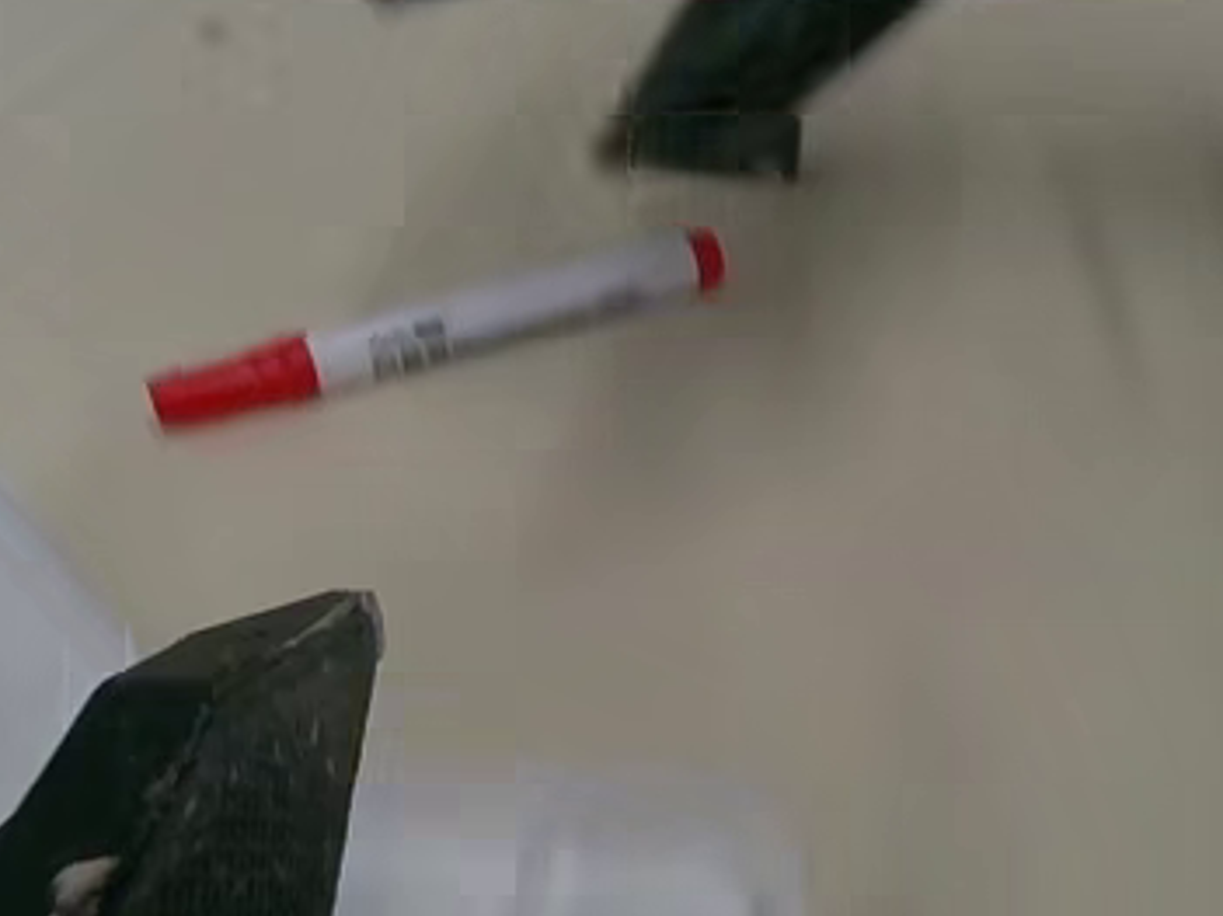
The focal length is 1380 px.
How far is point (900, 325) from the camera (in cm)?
30.5
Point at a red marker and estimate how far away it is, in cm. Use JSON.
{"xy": [663, 269], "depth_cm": 30.6}
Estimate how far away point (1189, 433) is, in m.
0.282
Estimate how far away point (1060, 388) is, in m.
0.291
